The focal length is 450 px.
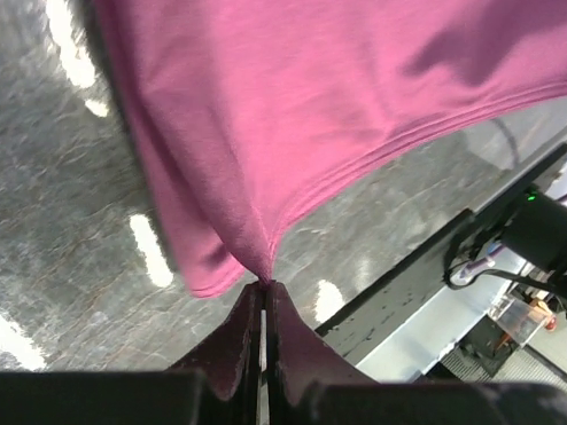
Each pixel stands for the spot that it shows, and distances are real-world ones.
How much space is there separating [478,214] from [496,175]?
3.8 cm

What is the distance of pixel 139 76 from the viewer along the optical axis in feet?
0.350

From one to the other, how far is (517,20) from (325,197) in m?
0.120

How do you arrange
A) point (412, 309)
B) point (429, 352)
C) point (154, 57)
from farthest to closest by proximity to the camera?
1. point (429, 352)
2. point (412, 309)
3. point (154, 57)

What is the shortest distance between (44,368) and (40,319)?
0.079ft

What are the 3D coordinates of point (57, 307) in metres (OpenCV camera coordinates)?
(-0.068, 0.028, 0.131)

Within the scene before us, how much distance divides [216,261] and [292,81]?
70 mm

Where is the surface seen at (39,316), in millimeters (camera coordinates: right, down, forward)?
(-72, 31, 128)

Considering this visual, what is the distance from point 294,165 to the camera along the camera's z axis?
17.2cm

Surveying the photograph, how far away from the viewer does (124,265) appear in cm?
14.0

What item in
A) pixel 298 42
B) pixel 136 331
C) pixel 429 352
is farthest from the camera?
pixel 429 352

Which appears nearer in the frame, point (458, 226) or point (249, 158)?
point (249, 158)

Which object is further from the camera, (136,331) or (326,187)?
(326,187)

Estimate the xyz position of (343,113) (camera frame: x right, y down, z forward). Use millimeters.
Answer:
(23, -37, 174)

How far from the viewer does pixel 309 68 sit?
0.483 ft

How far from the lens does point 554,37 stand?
213 mm

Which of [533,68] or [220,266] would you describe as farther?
[533,68]

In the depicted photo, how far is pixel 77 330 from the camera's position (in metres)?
0.142

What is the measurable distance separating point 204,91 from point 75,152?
38mm

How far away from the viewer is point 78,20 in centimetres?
9.1

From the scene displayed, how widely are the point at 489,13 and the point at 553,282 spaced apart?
30.3 cm

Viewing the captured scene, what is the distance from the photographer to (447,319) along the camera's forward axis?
2.078ft

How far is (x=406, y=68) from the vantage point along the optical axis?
18.2cm
